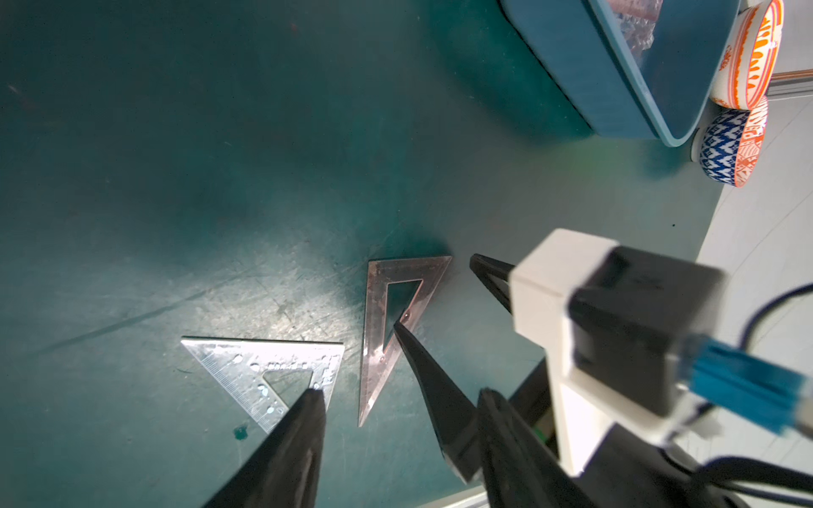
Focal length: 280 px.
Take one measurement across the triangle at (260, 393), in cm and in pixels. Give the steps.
Physical span ≈ 5.2 cm
Endpoints: (259, 425), (262, 340)
Apparent span = √((262 - 259)² + (425 - 340)²) = 85 px
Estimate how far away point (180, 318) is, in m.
0.14
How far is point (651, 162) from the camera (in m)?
0.37
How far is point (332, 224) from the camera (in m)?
0.17
